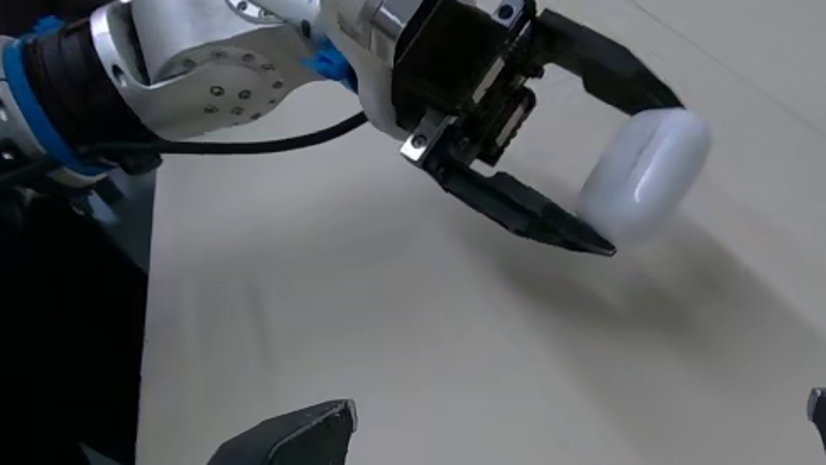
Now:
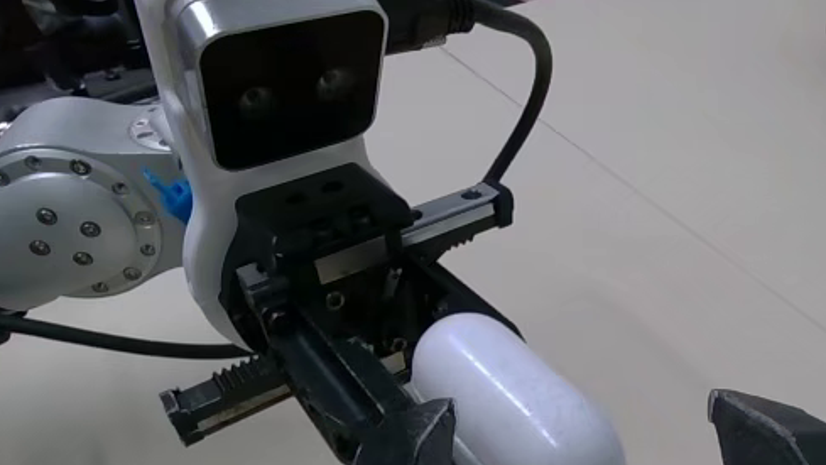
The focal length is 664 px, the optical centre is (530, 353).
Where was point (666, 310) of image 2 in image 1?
[787, 192]
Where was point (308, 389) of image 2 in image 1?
moved
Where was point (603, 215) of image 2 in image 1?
[728, 102]
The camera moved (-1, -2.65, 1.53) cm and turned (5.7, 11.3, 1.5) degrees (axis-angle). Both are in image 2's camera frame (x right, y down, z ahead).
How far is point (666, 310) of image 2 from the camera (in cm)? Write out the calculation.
Match in image 1: (787, 192)
Lens distortion: small
Corrected for the turn = (787, 192) rotated by (-5.7, -11.3, -1.5) degrees = (639, 263)
Disparity in y = 263 - 310 = -47 px
Pixels from centre = 263 - 353 = -90 px
Depth = (focal length × move down - pixels from centre × move ahead) / disparity = (664 × (-2.65) - (-90) × 1.53) / (-47) = (-1759.6 - (-137.7)) / (-47) = -1621.9 / (-47) = 34.5 cm
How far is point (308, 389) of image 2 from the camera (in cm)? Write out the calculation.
Match in image 1: it moved, so can't triangulate
Depth by eye ≈ 14.6 cm
